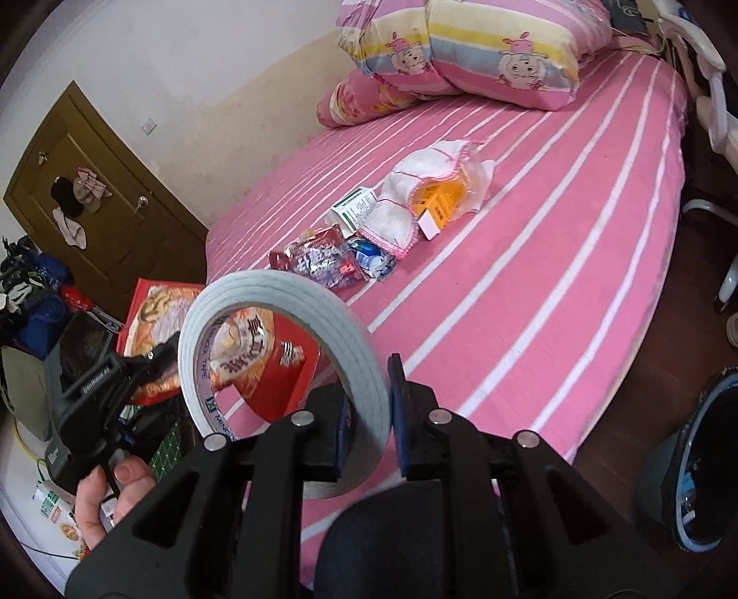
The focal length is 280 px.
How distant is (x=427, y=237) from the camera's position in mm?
334

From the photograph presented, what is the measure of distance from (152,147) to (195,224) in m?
0.591

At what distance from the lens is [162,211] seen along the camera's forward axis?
1.309 metres

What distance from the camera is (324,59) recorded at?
1370mm

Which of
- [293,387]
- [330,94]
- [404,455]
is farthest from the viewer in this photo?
[330,94]

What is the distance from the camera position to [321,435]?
7.3 centimetres

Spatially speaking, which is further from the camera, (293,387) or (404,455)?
(293,387)

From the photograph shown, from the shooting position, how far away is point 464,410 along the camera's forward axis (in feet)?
0.683

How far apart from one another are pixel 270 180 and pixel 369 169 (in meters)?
0.785

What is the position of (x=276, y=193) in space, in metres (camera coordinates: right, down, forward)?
(-0.336, -0.371, 0.938)

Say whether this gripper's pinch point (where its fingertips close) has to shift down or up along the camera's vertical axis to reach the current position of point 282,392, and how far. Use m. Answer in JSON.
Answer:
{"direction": "down", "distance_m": 0.036}

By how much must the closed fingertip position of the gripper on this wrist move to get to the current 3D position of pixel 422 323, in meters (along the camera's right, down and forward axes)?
(0.050, -0.010, 0.147)

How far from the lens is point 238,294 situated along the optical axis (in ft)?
0.312

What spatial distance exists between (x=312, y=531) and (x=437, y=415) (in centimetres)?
23.8

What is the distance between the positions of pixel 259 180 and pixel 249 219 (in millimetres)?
837

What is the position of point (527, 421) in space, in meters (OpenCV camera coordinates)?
(0.121, 0.096, 0.178)

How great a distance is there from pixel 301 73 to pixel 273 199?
1.191 m

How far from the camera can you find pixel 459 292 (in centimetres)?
27.3

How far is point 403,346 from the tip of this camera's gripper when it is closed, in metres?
0.145

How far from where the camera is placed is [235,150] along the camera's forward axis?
141.7 cm

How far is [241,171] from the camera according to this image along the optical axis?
1497mm

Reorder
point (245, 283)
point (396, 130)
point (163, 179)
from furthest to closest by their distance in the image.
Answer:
point (163, 179) > point (396, 130) > point (245, 283)

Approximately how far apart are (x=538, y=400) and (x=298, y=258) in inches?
13.15

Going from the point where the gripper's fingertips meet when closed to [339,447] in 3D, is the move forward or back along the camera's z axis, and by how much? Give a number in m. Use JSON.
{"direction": "back", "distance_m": 0.060}

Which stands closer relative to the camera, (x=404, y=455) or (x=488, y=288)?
(x=404, y=455)

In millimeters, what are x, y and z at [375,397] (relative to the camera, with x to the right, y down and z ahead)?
(2, 34, 90)

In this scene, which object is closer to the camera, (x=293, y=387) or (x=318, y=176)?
(x=293, y=387)
